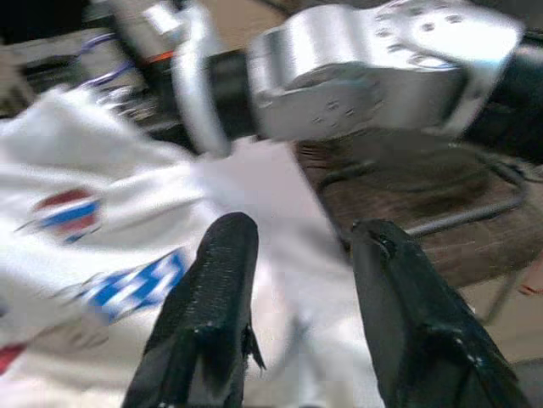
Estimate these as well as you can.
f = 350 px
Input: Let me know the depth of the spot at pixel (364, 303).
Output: Maybe 8.5 cm.
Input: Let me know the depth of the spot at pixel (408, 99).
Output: Maybe 17.0 cm.
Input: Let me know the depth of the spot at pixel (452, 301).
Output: Maybe 6.3 cm.
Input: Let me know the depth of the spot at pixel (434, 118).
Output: Maybe 18.2 cm.
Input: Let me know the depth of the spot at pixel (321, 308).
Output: Maybe 26.5 cm.
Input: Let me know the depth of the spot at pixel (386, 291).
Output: Maybe 7.1 cm.
